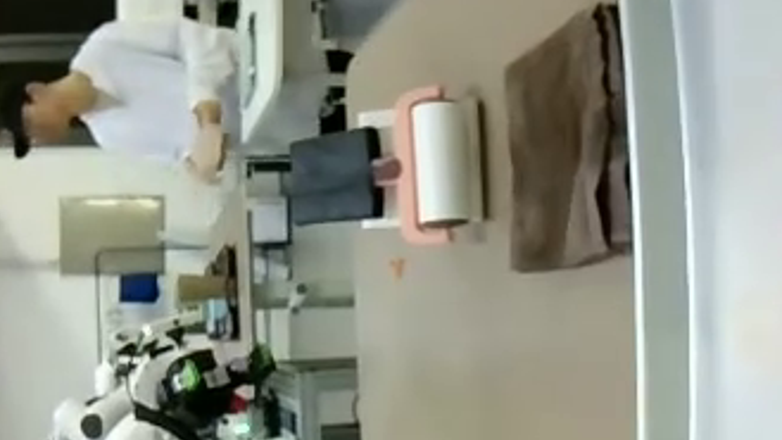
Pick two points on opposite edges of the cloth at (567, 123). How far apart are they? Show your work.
Actual span ≈ 16.7 cm
Edges: (565, 26), (572, 268)
Span in pixels = sqrt((572 - 565)^2 + (268 - 26)^2) = 242 px
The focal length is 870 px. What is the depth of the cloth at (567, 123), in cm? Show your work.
Depth = focal length * actual span / span in pixels = 870 * 16.7 / 242 = 60.0 cm
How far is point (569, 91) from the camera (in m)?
0.576
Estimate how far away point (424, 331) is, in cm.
91.3
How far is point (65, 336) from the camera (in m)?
5.325
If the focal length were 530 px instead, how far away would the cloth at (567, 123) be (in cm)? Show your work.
Depth = focal length * actual span / span in pixels = 530 * 16.7 / 242 = 36.6 cm
